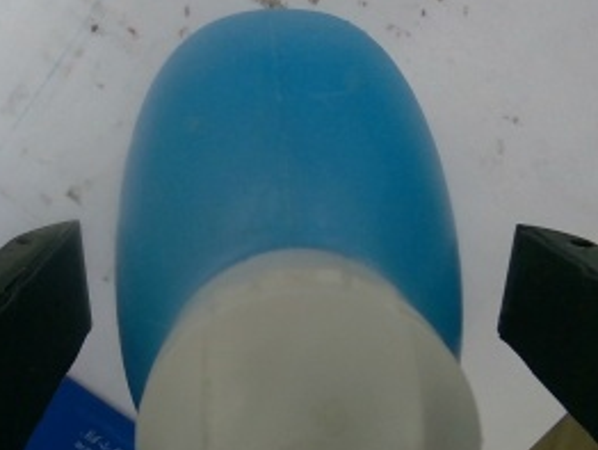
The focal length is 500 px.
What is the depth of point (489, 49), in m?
0.218
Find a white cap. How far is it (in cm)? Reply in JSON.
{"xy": [306, 391], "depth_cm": 4.1}
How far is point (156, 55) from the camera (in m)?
0.222
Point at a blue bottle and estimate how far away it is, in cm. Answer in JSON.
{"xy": [288, 298], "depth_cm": 4.6}
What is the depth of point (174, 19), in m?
0.219
